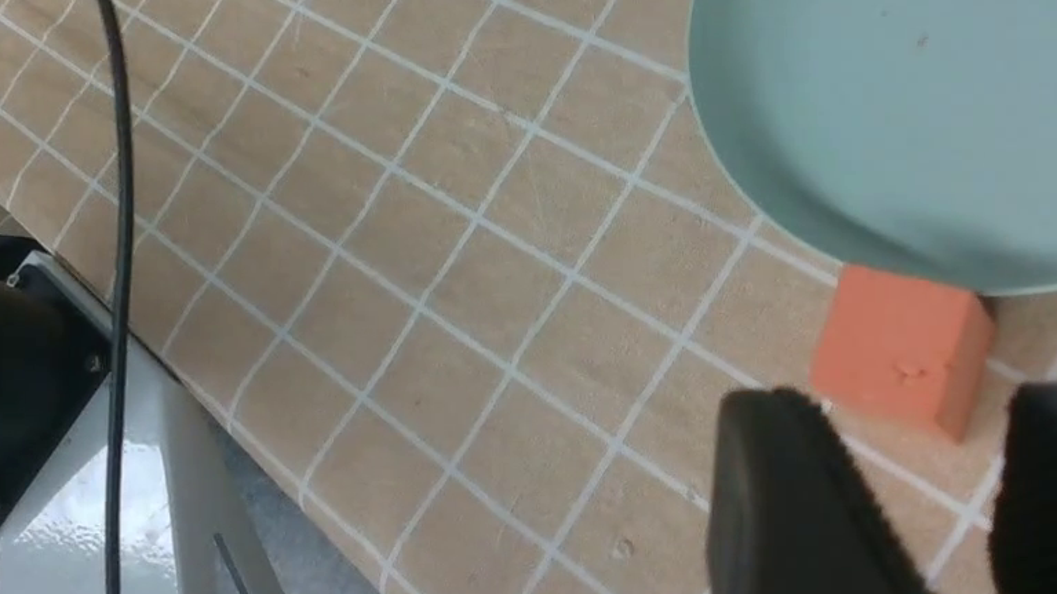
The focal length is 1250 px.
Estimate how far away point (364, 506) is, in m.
0.44
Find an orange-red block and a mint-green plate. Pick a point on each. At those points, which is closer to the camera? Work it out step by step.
Orange-red block: pixel (907, 336), depth: about 33.1 cm
Mint-green plate: pixel (975, 13), depth: about 38.6 cm
Compare the depths: 33.1 < 38.6
Closer: orange-red block
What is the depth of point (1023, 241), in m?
0.35
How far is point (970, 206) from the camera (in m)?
0.37
